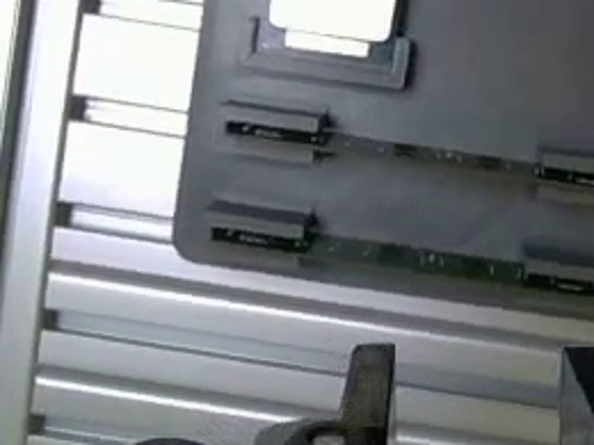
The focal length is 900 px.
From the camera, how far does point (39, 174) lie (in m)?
0.345

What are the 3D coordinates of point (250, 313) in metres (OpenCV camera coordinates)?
(-0.016, 0.033, 0.343)

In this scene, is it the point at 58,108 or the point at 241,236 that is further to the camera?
the point at 58,108

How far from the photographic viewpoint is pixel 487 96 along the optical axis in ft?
1.007

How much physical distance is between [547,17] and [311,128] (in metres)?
0.091

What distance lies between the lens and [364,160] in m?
0.317

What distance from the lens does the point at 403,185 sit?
12.45 inches

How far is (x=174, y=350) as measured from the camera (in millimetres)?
350

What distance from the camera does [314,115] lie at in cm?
30.1

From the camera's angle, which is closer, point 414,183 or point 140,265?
point 414,183

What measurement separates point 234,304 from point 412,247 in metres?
0.071

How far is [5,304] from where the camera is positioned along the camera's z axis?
1.169 ft

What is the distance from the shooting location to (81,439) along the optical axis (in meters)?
0.363

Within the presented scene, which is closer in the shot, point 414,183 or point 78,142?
point 414,183

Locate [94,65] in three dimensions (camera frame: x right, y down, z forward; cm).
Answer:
(-7.4, -5.8, 33.6)

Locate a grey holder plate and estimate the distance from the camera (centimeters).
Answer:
(549, 17), 30.0 centimeters

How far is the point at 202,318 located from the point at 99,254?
0.045 m

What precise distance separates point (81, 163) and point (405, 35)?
129 millimetres
